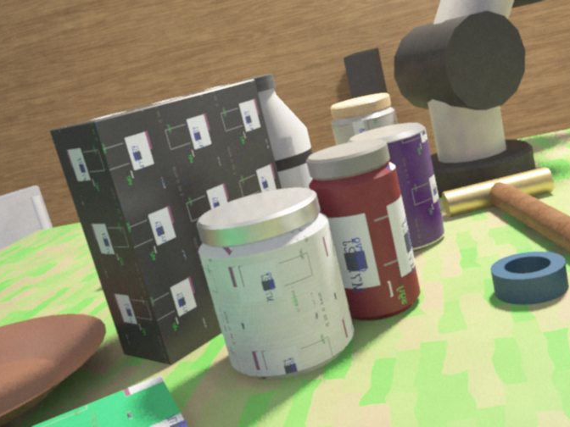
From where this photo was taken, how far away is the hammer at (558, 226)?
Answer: Close to 50.4 centimetres.
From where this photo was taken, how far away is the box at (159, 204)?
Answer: Close to 48.1 centimetres.
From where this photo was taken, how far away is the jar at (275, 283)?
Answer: Close to 40.1 centimetres.
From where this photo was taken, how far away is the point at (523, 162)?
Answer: Close to 72.3 centimetres.
